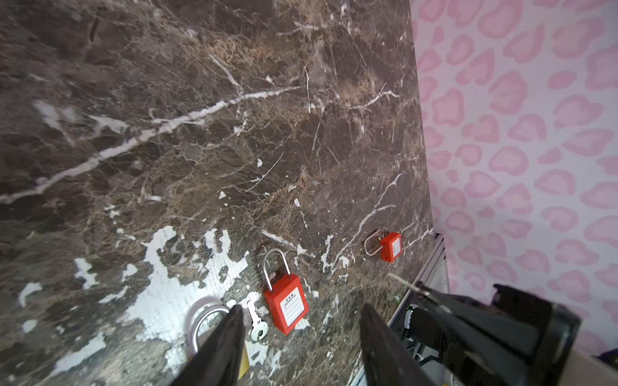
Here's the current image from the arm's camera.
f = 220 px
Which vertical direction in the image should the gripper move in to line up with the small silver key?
Down.
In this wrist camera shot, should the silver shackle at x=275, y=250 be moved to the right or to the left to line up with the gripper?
Right.
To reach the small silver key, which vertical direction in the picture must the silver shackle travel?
Down.
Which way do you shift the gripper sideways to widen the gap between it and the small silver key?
Right.
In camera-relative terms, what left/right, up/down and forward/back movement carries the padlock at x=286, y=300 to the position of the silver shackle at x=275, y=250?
Left: 1.2 cm, then up: 5.1 cm, then forward: 0.2 cm.
